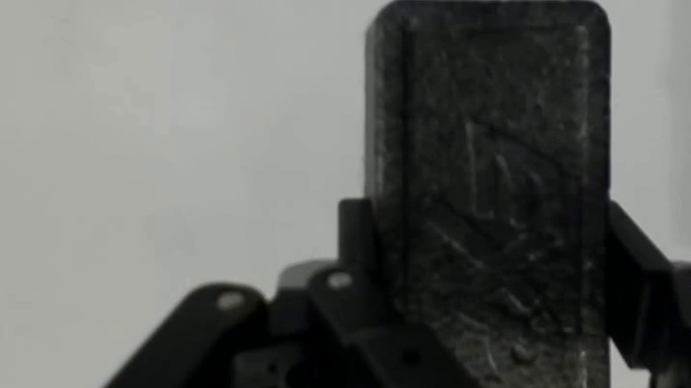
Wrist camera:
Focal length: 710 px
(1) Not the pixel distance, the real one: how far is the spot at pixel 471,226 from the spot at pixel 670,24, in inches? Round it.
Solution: It comes to 9 in.
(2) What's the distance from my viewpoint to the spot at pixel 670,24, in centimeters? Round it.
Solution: 31 cm, roughly.
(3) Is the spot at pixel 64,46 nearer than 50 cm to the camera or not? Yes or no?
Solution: yes
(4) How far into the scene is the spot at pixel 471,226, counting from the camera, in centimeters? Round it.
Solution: About 14 cm.
